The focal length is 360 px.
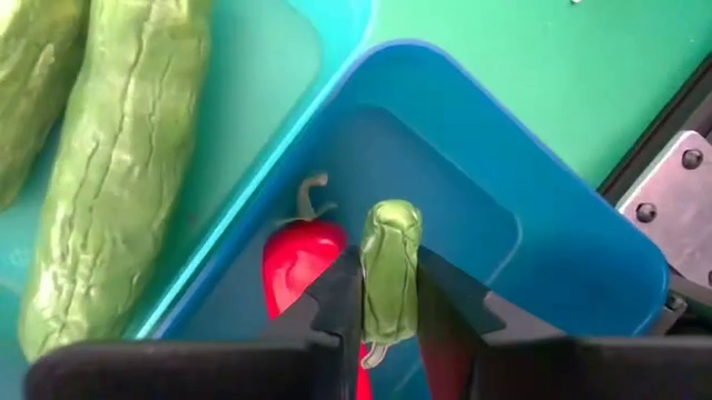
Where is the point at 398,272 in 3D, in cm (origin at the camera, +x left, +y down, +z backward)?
(-1.1, 1.8, -8.9)

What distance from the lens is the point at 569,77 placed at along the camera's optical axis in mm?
173

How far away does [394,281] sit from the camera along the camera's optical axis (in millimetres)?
89

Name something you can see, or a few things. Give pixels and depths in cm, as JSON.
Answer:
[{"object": "red pepper", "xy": [297, 267], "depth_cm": 13.2}]

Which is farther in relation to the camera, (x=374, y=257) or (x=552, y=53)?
(x=552, y=53)

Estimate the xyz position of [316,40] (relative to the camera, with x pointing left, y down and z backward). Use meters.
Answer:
(0.016, -0.070, -0.156)

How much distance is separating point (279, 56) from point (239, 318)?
0.123 meters

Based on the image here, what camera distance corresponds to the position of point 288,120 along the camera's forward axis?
163 millimetres

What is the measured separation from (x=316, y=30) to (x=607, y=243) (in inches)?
5.70

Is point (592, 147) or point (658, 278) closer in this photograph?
point (658, 278)

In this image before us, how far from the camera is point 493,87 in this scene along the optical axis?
16.9cm

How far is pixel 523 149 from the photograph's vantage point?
4.38 inches

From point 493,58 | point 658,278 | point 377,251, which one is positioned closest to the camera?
point 377,251

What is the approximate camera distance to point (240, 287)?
0.171 metres

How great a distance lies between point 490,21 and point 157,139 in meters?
0.148

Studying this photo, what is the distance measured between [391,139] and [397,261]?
8.9cm

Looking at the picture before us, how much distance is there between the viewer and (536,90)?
0.564 ft

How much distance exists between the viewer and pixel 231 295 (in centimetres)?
17.1
